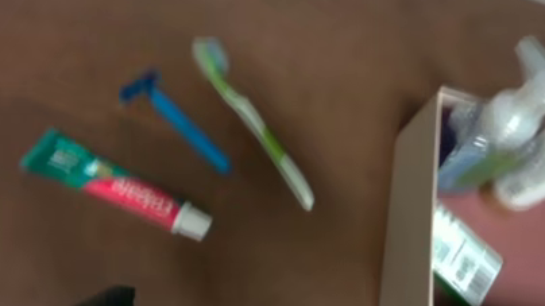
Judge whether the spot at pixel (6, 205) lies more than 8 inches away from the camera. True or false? True.
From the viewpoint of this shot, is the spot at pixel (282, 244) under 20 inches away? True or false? True.
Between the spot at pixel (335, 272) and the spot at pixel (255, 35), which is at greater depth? Probably the spot at pixel (255, 35).
